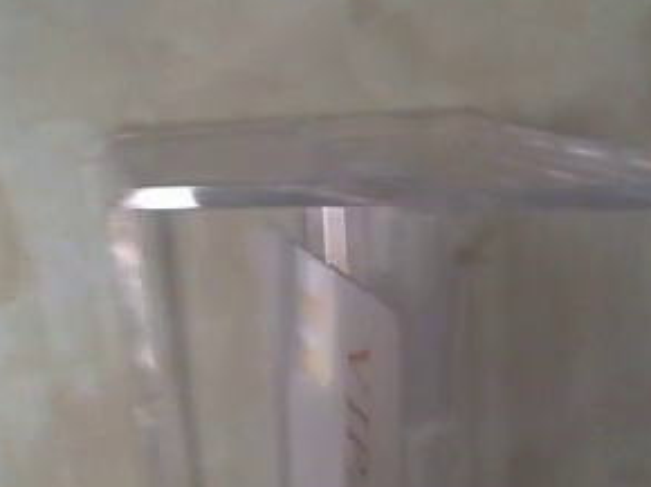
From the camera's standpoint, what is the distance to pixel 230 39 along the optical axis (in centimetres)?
13.7

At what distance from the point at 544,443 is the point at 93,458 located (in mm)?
79

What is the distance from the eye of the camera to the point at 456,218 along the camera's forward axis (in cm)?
14.0

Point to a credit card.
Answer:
[351,391]

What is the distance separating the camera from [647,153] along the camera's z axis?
0.446ft

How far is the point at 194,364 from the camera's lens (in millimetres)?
149

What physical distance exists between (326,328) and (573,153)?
0.047 meters

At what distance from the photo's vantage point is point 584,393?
5.73 inches

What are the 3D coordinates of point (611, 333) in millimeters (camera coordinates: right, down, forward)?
(47, 15, 143)

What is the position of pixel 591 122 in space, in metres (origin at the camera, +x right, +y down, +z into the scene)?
(0.041, -0.018, 0.135)

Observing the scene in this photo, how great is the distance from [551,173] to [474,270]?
0.76 inches

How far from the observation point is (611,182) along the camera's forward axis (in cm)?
13.7

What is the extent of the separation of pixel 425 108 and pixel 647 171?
3.6 cm

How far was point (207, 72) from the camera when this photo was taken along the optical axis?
138 mm

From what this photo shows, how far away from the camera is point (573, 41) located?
0.133m
